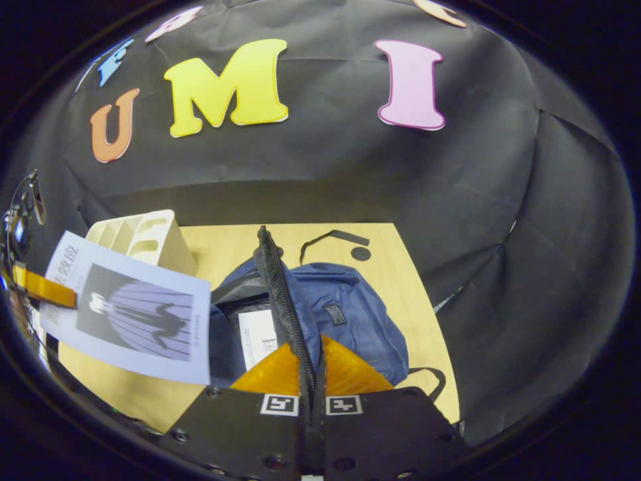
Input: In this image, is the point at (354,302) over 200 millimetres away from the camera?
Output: Yes.
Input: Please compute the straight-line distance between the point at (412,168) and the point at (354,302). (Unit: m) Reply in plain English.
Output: Measured in 3D, the distance from the point at (412,168) to the point at (354,302) is 0.442 metres.
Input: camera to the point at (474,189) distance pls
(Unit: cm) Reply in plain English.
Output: The point at (474,189) is at a depth of 55.0 centimetres.
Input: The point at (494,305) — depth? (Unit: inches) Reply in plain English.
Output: The point at (494,305) has a depth from the camera of 22.6 inches.
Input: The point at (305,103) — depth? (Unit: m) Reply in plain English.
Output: The camera is separated from the point at (305,103) by 0.450 metres.
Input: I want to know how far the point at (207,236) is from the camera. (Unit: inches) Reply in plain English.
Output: From the lens, the point at (207,236) is about 26.9 inches away.
